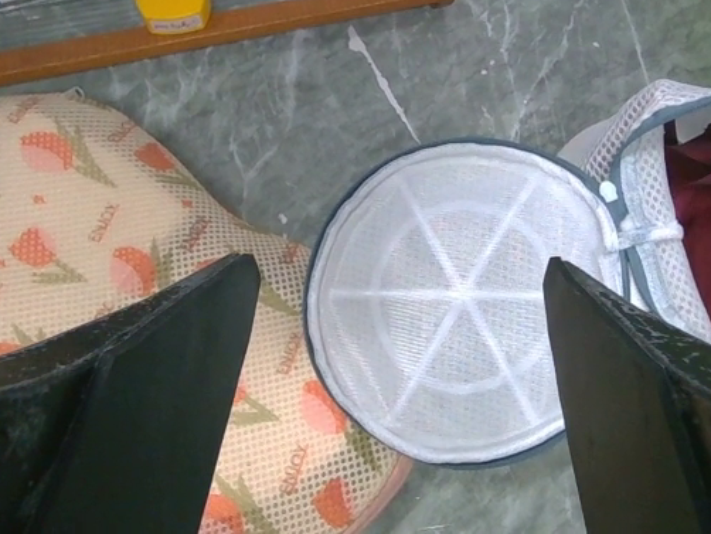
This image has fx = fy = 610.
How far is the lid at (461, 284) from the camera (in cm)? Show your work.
Physical span ≈ 15.7 cm
Opposite edges: (393, 447), (520, 147)
Span in the image = √((520 − 393)² + (447 − 147)²) = 326 px
Depth = focal length × physical span ÷ span in the image = 610 × 15.7 ÷ 326 = 29.4 cm
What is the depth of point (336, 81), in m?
0.412
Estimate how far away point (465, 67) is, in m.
0.432
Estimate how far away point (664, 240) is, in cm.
28.9
